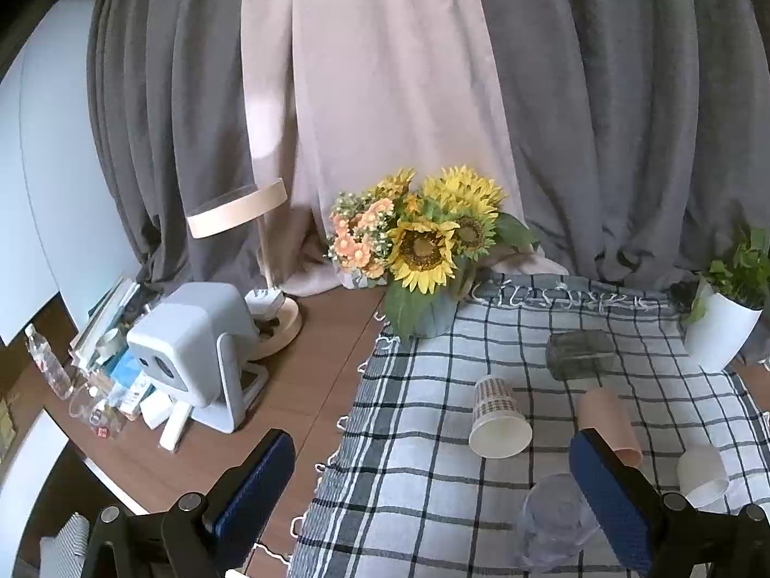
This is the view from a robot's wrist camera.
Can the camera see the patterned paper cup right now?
yes
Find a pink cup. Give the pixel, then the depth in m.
[606, 417], 0.35 metres
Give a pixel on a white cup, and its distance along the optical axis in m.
[702, 475], 0.27 metres
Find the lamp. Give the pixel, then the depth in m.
[290, 323], 0.59 metres
